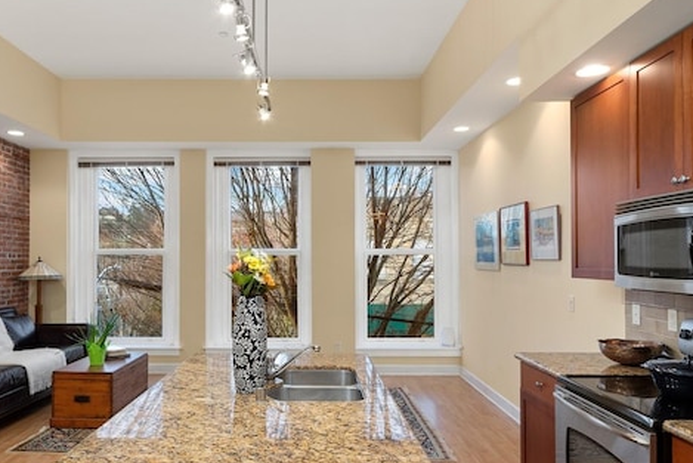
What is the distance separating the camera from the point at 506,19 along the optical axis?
3260 millimetres

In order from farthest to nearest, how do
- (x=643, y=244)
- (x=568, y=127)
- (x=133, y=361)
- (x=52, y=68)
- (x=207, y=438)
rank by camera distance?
(x=52, y=68)
(x=133, y=361)
(x=568, y=127)
(x=643, y=244)
(x=207, y=438)

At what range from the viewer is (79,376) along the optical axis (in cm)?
382

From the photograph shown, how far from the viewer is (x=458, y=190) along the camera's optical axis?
6084mm

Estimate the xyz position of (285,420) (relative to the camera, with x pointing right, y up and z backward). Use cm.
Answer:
(-19, -59, -158)

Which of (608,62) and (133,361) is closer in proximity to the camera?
(608,62)

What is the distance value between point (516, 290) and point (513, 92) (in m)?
1.60

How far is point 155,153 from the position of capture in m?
5.87

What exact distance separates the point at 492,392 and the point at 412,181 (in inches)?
100

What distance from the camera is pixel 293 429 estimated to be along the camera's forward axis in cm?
150

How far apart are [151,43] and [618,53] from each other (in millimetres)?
3741

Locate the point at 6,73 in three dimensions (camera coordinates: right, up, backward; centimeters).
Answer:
(-304, 142, -442)

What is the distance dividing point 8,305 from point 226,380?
14.8 feet

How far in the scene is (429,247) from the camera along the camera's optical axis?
6.18 metres

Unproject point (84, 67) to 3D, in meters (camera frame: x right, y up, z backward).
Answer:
(-2.65, 1.66, -5.07)

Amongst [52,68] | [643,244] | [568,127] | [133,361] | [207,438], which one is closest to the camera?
[207,438]

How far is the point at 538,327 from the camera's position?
3990mm

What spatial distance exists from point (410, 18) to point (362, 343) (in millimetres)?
3481

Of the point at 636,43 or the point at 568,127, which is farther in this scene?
the point at 568,127

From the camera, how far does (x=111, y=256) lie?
5888 millimetres

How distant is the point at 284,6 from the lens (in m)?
3.96

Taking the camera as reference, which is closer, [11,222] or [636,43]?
[636,43]

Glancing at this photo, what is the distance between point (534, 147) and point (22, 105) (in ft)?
14.9
